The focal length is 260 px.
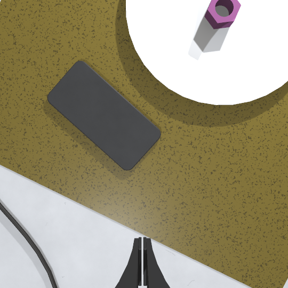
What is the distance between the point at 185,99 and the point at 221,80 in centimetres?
5.5

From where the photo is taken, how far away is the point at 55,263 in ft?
1.27

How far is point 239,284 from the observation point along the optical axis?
0.38 m

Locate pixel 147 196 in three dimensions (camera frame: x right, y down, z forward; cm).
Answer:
(0.5, 7.7, 37.9)

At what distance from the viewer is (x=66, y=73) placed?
36.6cm

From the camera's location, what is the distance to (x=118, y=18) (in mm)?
369

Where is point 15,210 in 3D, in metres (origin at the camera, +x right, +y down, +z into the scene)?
(-0.191, 0.100, 0.385)

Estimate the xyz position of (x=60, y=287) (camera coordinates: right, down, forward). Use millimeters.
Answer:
(-125, 215, 389)

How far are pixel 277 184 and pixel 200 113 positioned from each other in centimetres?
15.2

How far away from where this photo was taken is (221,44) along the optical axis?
364mm

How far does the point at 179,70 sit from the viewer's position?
0.36 meters

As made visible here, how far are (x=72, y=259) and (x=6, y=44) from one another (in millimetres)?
329

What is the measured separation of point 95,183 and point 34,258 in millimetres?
149

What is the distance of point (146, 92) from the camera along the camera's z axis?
373 millimetres

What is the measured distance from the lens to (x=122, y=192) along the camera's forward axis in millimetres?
380

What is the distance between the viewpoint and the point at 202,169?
1.233ft

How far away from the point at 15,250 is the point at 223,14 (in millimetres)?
457
